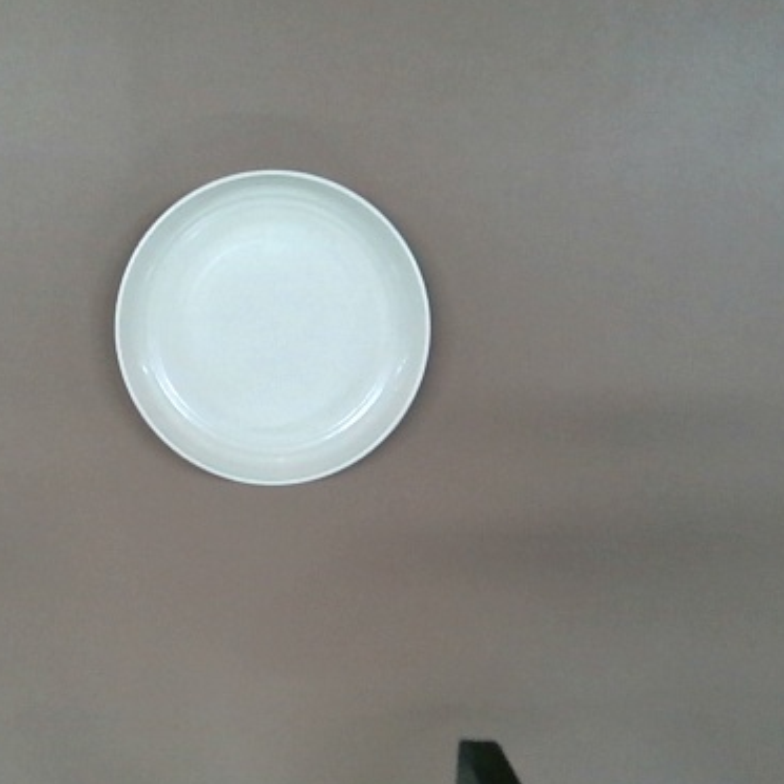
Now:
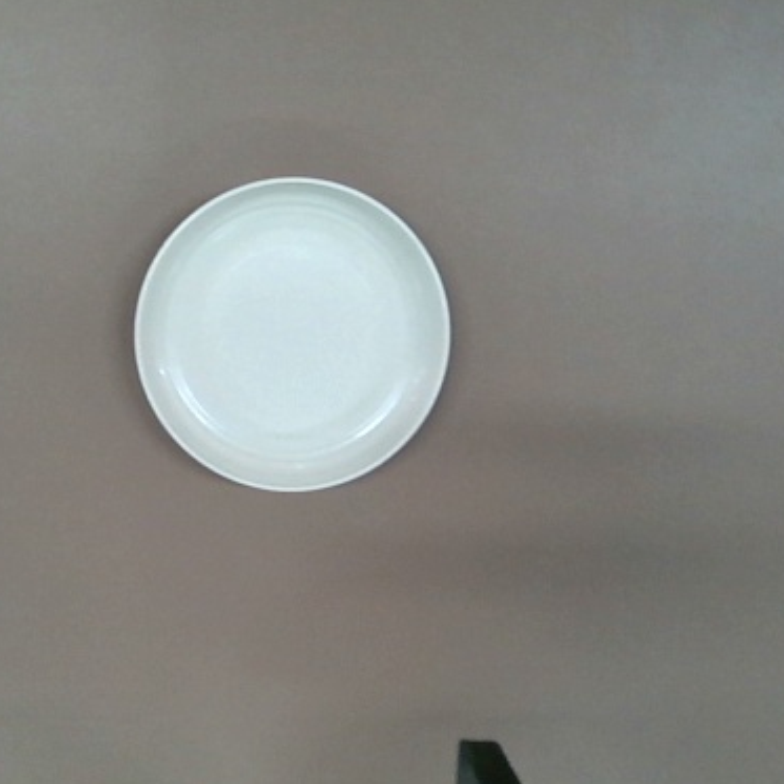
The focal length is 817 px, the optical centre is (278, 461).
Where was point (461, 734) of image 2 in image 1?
[463, 730]
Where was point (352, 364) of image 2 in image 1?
[334, 355]
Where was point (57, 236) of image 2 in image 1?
[35, 241]
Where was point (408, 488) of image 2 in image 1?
[399, 477]
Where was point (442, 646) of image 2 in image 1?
[442, 635]
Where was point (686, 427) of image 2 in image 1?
[679, 404]
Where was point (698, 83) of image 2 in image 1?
[673, 51]
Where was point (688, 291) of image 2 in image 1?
[674, 264]
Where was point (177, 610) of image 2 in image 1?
[174, 608]
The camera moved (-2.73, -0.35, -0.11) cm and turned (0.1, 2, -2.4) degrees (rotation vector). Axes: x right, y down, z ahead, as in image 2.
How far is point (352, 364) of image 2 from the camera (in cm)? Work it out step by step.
Same point in image 1: (334, 355)
Lens distortion: small
With the camera's turn undone = (334, 355) rotated by (-0.1, -2, 2.4) degrees = (310, 358)
Disparity in x = 310 - 352 = -42 px
Pixels from centre = 310 - 278 = 32 px
Depth = (focal length * move right - pixels from centre * move ahead) / disparity = (817 * (-2.73) - 32 * (-0.11)) / (-42) = (-2230.41 - (-3.52)) / (-42) = -2226.89 / (-42) = 53.0 cm
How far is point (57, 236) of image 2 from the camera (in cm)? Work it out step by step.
Same point in image 1: (35, 241)
Lens distortion: small
With the camera's turn undone = (35, 241) rotated by (-0.1, -2, 2.4) degrees = (13, 229)
Disparity in x = 13 - 57 = -44 px
Pixels from centre = 13 - 278 = -265 px
Depth = (focal length * move right - pixels from centre * move ahead) / disparity = (817 * (-2.73) - (-265) * (-0.11)) / (-44) = (-2230.41 - 29.15) / (-44) = -2259.56 / (-44) = 51.4 cm
